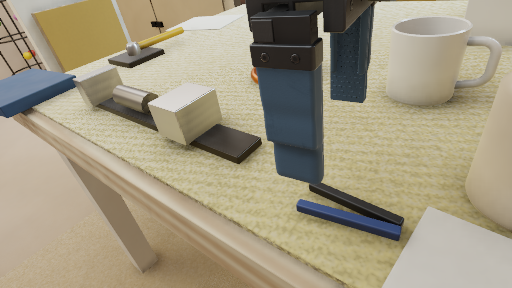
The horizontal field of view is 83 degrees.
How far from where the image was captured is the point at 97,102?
0.543 metres

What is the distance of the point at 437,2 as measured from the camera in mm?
810

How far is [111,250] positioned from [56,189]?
0.695m

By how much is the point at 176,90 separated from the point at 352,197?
27.4 cm

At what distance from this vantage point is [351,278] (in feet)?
0.721

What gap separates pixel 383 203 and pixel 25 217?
178.4 centimetres

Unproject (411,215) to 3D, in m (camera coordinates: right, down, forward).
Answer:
(0.137, 0.063, 0.257)

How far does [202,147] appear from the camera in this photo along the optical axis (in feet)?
1.258

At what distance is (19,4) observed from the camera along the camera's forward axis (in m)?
1.115

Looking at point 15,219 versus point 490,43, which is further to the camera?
point 15,219

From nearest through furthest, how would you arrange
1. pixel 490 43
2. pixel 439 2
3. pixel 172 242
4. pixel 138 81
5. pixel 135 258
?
pixel 490 43, pixel 138 81, pixel 439 2, pixel 135 258, pixel 172 242

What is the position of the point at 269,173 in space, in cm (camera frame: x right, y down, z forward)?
(1.5, 3.3, 33.1)

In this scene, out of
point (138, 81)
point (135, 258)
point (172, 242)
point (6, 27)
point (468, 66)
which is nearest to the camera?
point (468, 66)

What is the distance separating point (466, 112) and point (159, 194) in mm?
393

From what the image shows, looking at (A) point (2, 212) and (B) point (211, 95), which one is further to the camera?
(A) point (2, 212)

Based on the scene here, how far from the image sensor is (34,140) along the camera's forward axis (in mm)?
2161

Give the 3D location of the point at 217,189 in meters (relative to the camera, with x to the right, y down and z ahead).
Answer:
(-0.042, 0.050, 0.322)

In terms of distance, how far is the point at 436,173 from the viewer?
0.293m

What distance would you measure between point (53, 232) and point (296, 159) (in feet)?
5.199

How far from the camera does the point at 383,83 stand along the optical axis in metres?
0.467

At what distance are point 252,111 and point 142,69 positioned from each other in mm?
397

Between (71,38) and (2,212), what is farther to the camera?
(2,212)

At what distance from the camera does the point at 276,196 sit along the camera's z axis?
300 mm
